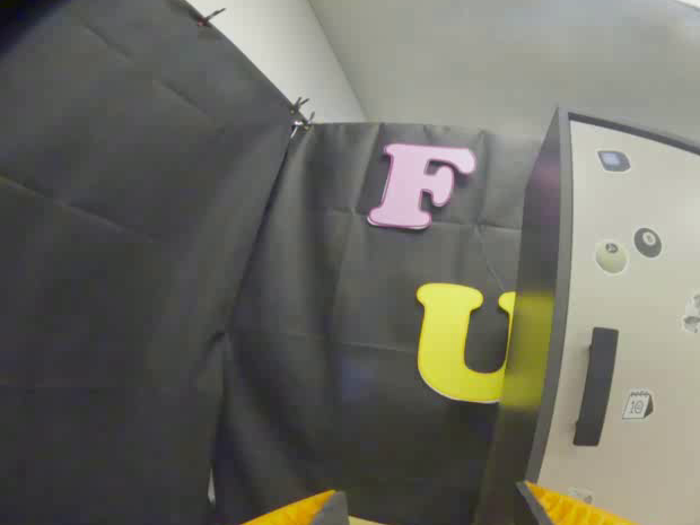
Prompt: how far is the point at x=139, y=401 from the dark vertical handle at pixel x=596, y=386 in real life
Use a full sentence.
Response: The dark vertical handle at pixel x=596, y=386 and the point at x=139, y=401 are 92.0 centimetres apart.

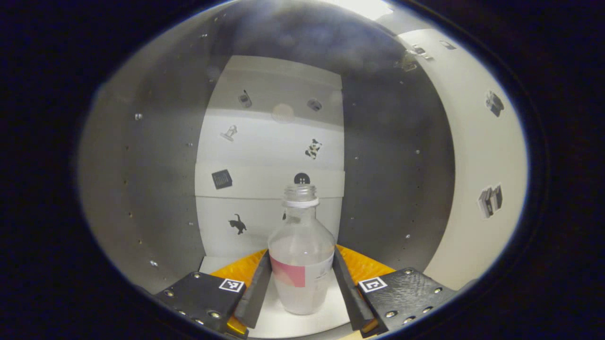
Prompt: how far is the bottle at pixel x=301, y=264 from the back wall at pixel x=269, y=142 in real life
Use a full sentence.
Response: The back wall at pixel x=269, y=142 and the bottle at pixel x=301, y=264 are 28.4 centimetres apart.

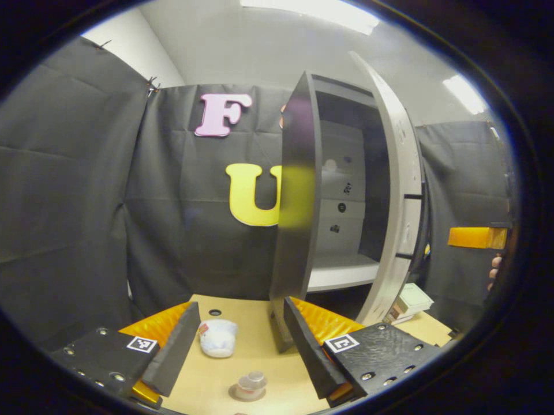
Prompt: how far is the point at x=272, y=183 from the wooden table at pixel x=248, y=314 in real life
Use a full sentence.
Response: The wooden table at pixel x=248, y=314 and the point at x=272, y=183 are 69.8 centimetres apart.

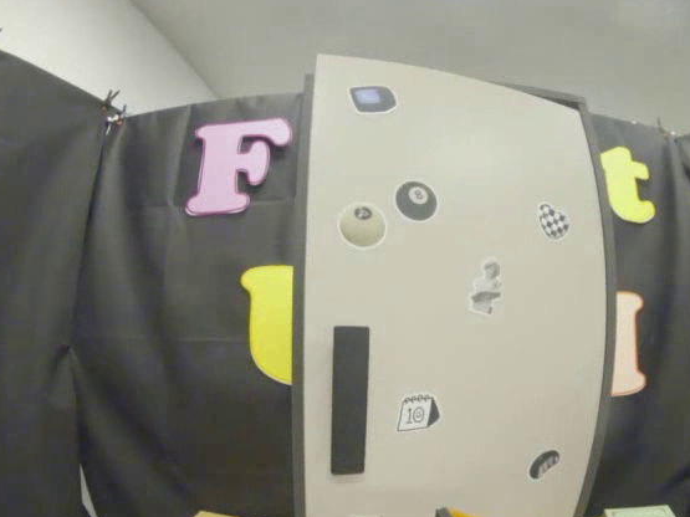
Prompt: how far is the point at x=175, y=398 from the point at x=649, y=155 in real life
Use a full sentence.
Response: The point at x=649, y=155 and the point at x=175, y=398 are 159.2 centimetres apart.

